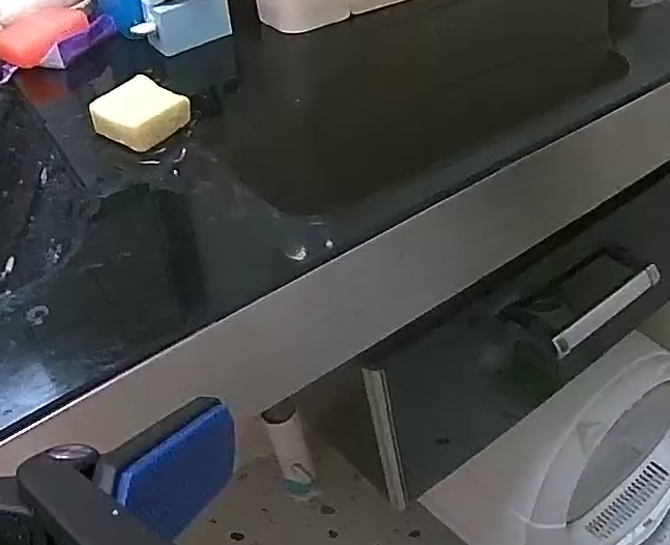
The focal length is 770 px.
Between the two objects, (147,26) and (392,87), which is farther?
(147,26)

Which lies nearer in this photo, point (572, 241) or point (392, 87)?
point (392, 87)

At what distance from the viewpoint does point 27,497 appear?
0.092 metres

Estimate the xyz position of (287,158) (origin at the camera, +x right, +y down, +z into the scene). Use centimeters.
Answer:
(-2.7, -6.2, 42.0)

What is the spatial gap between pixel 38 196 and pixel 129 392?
0.258 metres

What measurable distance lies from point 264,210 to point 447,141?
0.361 feet

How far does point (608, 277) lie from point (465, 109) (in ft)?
0.945

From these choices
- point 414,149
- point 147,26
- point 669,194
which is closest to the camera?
point 414,149

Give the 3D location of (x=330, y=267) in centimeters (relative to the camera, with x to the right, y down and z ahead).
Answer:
(-0.2, -0.2, 35.6)

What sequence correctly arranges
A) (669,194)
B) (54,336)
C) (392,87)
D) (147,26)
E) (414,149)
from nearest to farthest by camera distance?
(54,336)
(414,149)
(392,87)
(147,26)
(669,194)

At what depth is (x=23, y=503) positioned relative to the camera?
93 mm

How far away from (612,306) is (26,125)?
51.0 centimetres

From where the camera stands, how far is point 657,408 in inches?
33.44

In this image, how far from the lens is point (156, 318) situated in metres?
0.333

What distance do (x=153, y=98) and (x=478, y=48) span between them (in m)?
0.221

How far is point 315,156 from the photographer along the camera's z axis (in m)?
0.418

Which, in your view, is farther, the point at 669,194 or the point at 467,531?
the point at 467,531

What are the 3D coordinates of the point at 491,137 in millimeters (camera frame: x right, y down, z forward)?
(86, -75, 417)

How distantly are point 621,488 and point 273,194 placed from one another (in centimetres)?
69.2

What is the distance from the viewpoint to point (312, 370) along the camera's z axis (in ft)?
1.259

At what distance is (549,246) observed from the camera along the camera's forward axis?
23.53 inches

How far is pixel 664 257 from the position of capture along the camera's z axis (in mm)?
730

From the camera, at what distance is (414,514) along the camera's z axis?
1076 mm
